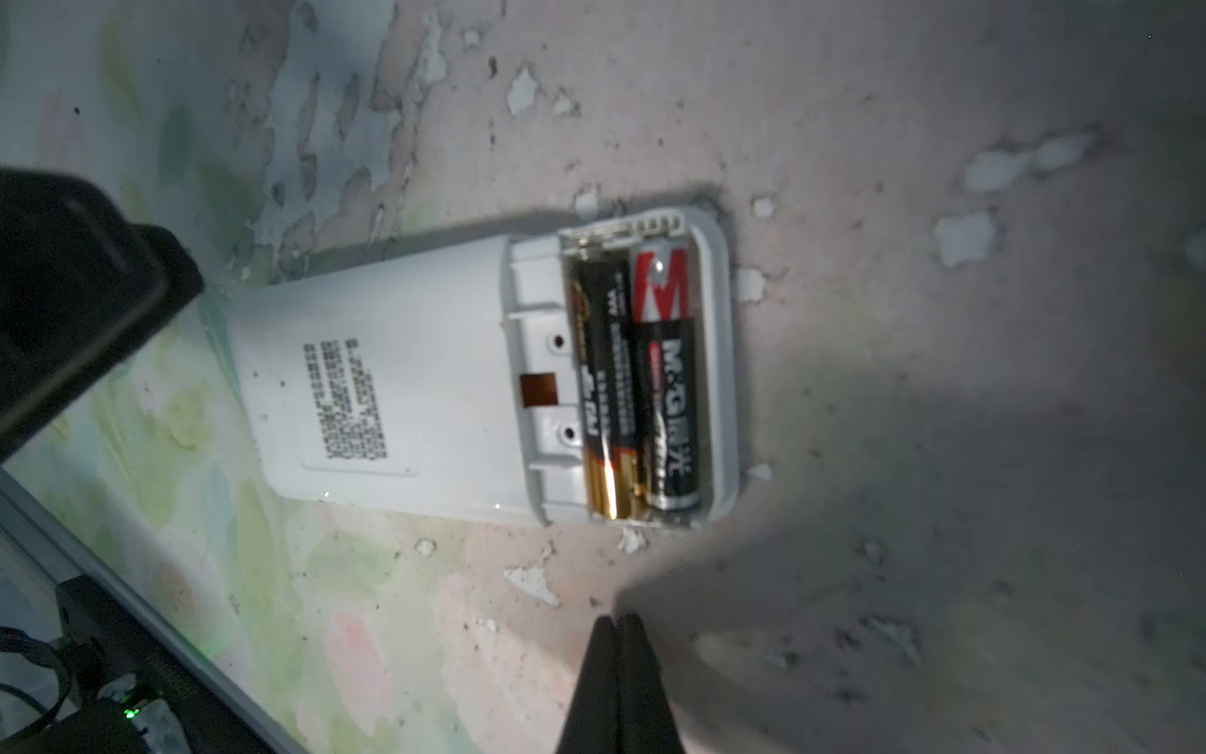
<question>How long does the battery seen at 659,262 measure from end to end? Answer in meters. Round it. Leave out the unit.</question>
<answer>0.04</answer>
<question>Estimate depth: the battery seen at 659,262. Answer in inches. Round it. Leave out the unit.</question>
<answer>3</answer>
